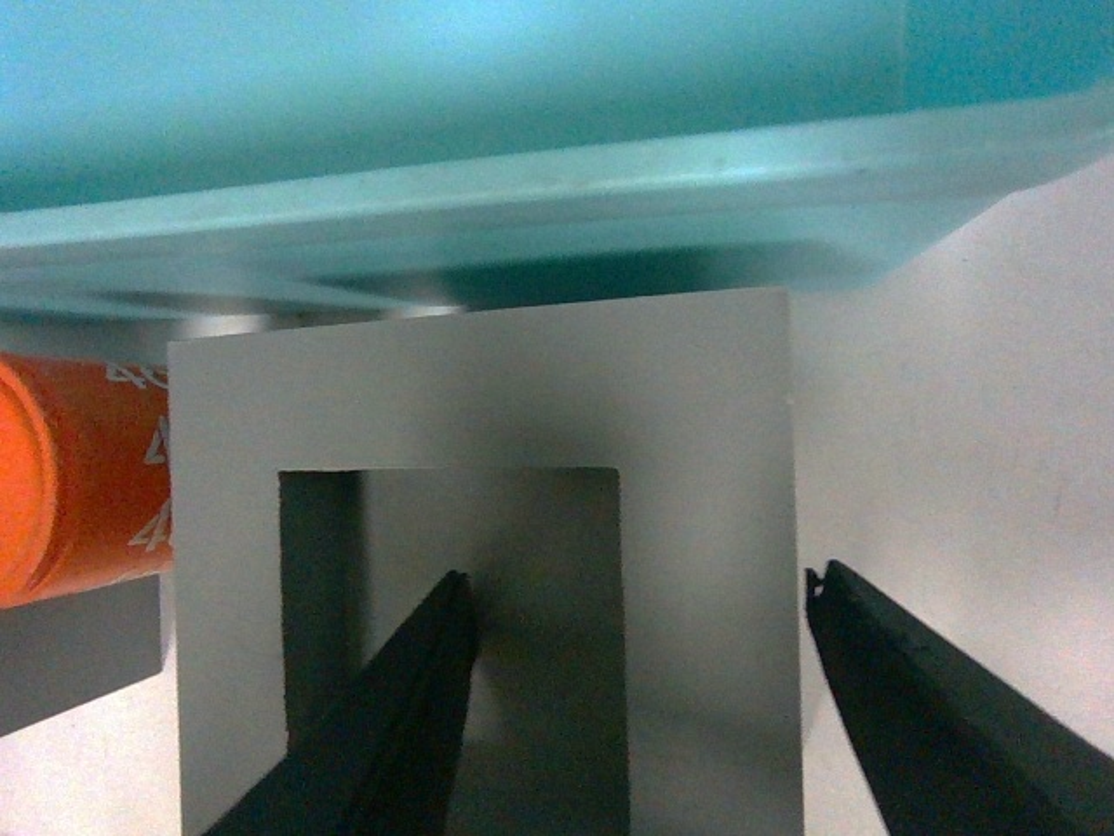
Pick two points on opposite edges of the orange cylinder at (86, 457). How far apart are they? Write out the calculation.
Actual span ≈ 4.5 cm
Opposite edges: (86, 361), (86, 589)
Span in pixels = 589 − 361 = 228 px
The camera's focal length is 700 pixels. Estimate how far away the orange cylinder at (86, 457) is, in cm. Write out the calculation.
Distance from the camera = focal length × actual span / span in pixels = 700 × 4.5 / 228 = 13.8 cm
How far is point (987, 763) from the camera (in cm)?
6.4
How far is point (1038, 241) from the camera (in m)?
0.143
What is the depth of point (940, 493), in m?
0.149
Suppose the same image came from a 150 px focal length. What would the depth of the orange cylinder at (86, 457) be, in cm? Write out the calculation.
Distance from the camera = focal length × actual span / span in pixels = 150 × 4.5 / 228 = 3.0 cm
